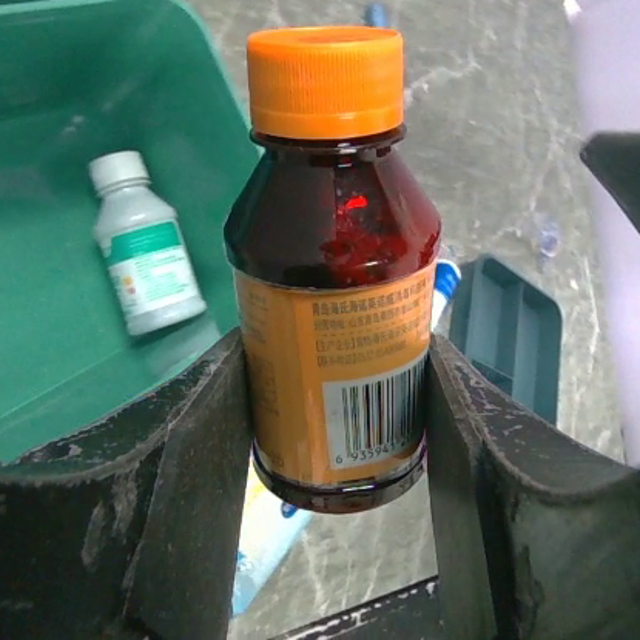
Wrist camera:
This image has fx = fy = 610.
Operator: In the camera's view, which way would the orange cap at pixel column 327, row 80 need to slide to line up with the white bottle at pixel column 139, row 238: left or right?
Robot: Left.
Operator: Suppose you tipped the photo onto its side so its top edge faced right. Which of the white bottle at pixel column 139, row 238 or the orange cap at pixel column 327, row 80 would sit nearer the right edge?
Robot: The orange cap.
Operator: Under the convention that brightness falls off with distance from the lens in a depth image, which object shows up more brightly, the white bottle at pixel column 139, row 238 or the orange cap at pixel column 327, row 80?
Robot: The orange cap.
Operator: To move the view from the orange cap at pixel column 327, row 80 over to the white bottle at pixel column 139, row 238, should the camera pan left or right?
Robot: Left.
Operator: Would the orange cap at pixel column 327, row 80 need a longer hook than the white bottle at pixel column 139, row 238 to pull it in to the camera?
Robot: No.
